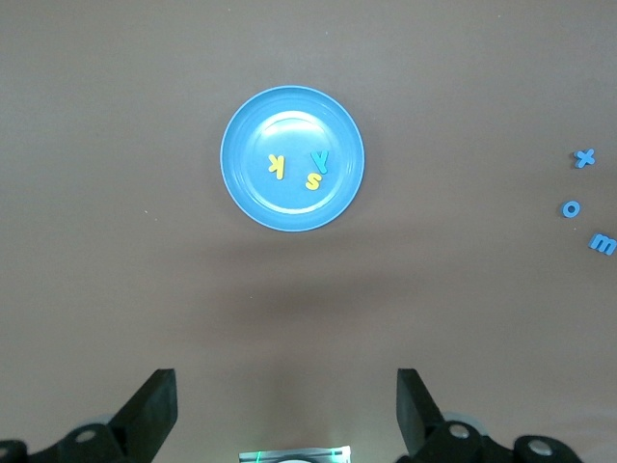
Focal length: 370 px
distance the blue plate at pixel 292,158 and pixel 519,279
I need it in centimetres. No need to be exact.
40cm
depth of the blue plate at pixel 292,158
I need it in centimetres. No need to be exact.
53cm
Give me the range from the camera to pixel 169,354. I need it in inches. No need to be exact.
24in
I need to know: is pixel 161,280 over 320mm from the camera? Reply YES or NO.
YES
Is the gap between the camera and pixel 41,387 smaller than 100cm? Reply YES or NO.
YES
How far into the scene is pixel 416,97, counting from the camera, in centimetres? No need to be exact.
52cm
